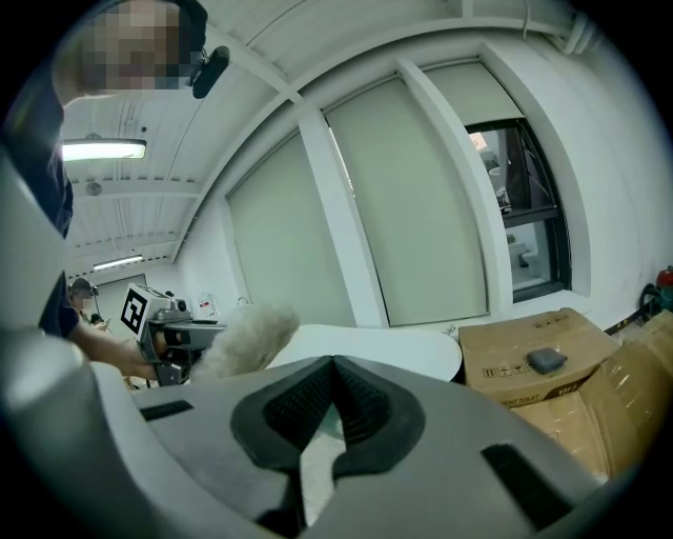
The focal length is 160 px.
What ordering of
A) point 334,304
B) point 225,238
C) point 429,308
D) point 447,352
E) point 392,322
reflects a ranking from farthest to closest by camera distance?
point 225,238 → point 334,304 → point 392,322 → point 429,308 → point 447,352

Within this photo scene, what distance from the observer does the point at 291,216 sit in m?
1.46

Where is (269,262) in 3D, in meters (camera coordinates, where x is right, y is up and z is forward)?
(-0.754, 0.122, 1.709)

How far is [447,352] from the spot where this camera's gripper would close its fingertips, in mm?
888

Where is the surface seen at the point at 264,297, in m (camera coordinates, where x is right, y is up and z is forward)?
(-0.899, -0.298, 1.868)

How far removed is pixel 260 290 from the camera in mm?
1880

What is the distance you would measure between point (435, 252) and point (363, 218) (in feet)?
1.93

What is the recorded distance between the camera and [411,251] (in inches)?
42.37

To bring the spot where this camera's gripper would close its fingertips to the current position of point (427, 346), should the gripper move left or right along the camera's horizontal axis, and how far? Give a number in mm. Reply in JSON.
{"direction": "right", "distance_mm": 555}

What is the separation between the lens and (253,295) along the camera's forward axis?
1.96 m

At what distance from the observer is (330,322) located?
58.46 inches

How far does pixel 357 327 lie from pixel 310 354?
0.42 m

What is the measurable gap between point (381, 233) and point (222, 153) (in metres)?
2.02

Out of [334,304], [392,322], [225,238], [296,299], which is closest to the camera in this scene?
[392,322]

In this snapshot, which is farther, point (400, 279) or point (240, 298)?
point (240, 298)

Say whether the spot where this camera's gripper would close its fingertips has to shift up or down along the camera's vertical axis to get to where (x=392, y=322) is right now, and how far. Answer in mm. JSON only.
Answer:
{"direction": "down", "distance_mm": 352}

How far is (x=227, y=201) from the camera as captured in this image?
1.93 m

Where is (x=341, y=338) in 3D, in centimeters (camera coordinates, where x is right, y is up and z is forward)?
(3.6, -50.8, 119.0)

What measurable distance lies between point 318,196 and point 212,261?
2.01m

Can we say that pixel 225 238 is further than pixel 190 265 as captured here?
No

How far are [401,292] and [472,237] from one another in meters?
0.65

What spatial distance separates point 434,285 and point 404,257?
0.31m

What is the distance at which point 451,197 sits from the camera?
2.892 ft

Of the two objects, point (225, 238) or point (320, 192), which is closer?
point (320, 192)

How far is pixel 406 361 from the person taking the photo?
2.622 ft

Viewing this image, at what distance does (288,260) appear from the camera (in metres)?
1.57

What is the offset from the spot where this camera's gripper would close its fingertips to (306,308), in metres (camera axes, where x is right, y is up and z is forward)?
(-0.301, -0.310, 1.479)
